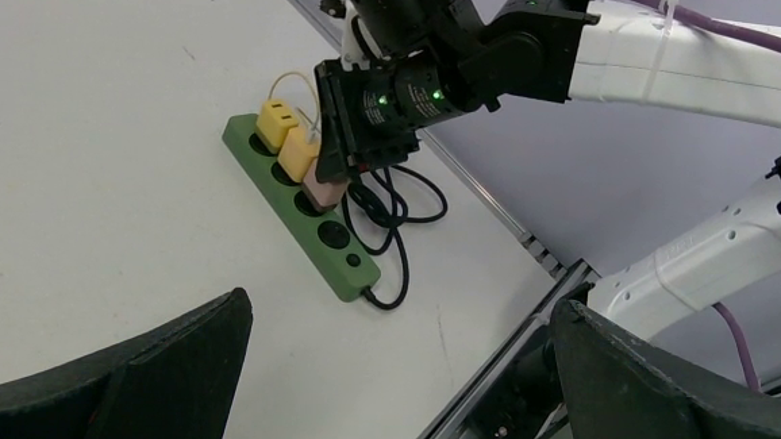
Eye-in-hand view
Seen from the wrist camera, the green power strip is offset from the fingertips by 10.2 cm left.
Seen from the camera, the green power strip lies at a depth of 55.9 cm.
